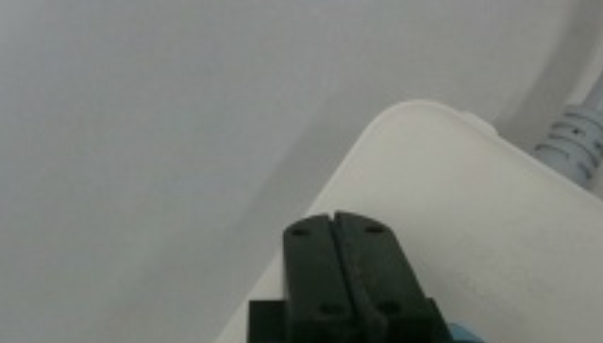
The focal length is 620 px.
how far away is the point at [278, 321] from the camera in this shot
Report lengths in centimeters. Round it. Roughly 9 centimetres from the viewpoint.
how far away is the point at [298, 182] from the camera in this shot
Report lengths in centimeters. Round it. Roughly 15 centimetres from the viewpoint.
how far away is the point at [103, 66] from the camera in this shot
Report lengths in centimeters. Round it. Roughly 16 centimetres from the viewpoint.
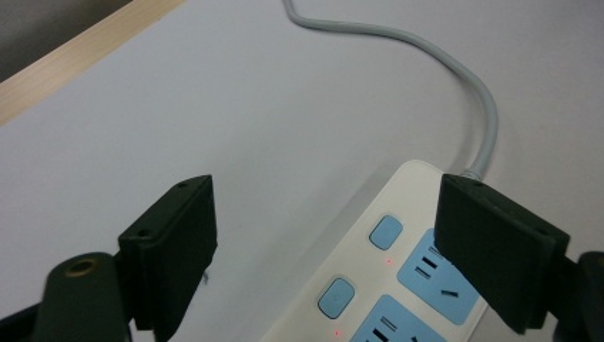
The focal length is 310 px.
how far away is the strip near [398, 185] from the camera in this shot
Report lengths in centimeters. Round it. Roughly 18 centimetres from the viewpoint.
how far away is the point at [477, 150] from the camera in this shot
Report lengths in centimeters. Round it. Roughly 22 centimetres from the viewpoint.
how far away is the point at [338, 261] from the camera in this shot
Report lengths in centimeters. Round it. Roughly 16 centimetres from the viewpoint.
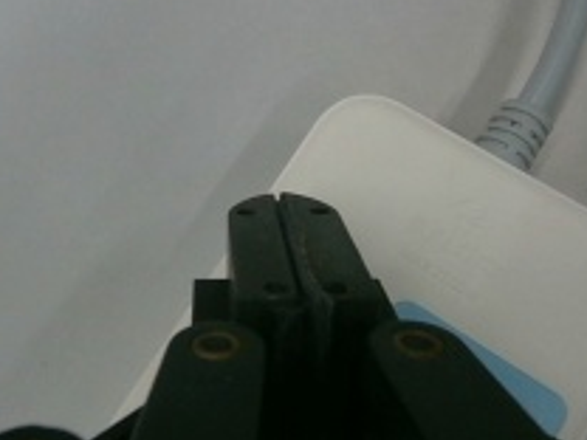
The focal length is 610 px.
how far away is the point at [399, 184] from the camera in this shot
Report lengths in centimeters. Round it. Roughly 12 centimetres from the viewpoint.
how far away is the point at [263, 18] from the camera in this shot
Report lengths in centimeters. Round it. Roughly 16 centimetres from the viewpoint.
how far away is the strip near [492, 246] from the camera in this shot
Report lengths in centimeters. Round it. Roughly 12 centimetres from the viewpoint.
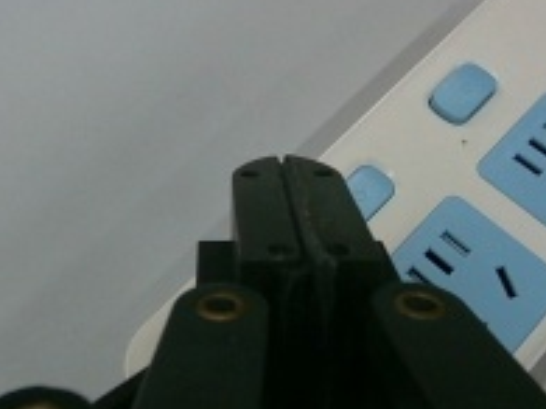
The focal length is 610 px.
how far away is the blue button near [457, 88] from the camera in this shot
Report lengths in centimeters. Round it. Roughly 17 centimetres from the viewpoint.
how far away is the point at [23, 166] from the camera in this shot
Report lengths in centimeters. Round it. Roughly 20 centimetres from the viewpoint.
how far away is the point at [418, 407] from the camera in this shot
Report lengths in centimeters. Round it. Roughly 6 centimetres from the viewpoint.
